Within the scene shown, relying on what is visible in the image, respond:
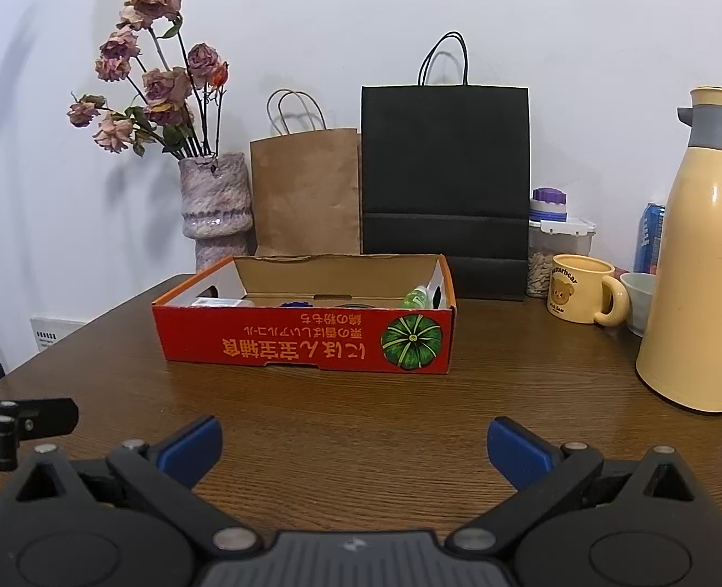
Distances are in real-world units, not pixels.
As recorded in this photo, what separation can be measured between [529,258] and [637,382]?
28.3 cm

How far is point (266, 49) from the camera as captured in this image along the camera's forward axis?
2.190ft

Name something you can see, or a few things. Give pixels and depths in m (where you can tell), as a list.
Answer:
- yellow mug (583, 295): 0.494 m
- tall cream thermos (712, 295)

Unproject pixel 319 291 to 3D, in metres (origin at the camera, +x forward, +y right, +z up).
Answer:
(0.628, -0.063, 0.004)

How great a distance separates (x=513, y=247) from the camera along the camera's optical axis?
1.896 ft

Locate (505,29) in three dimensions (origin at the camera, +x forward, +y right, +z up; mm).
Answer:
(569, 249, 465)

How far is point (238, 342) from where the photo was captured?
41.4cm

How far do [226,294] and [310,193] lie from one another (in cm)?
22.3

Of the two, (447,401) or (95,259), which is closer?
(447,401)

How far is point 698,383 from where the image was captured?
0.924 feet

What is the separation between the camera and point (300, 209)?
2.250 ft

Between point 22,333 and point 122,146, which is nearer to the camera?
point 122,146

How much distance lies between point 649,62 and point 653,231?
0.32 m

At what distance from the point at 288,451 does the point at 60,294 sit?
3.667ft

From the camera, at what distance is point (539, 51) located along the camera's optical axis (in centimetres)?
56.9

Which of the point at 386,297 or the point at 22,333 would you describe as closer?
the point at 386,297

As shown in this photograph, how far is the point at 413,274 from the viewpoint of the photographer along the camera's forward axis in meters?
0.60

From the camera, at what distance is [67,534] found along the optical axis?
0.142 ft
